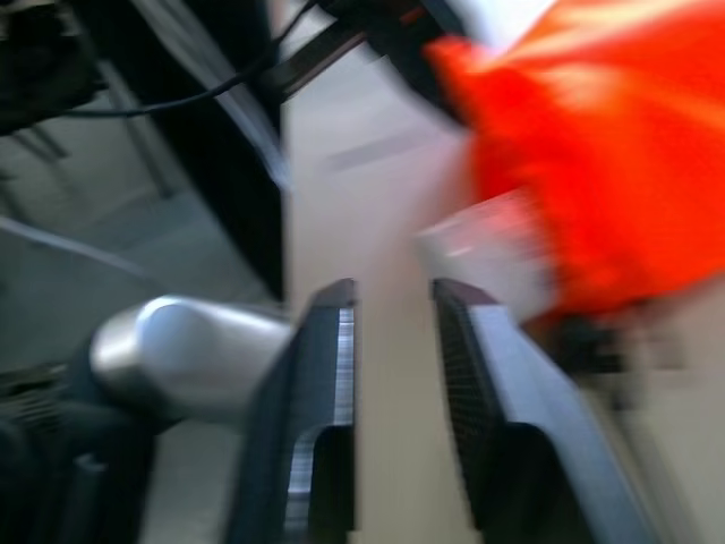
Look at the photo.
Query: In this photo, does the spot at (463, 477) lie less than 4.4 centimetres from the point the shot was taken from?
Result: no
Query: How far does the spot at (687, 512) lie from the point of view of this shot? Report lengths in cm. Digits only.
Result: 11.0
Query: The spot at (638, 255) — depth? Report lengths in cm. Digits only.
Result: 13.2
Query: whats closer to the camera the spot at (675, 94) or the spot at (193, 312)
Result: spot at (675, 94)
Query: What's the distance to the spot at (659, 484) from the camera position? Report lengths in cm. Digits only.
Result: 11.5
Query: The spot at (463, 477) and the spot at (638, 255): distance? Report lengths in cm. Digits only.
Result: 9.8
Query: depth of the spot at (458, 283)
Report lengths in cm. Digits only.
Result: 8.9
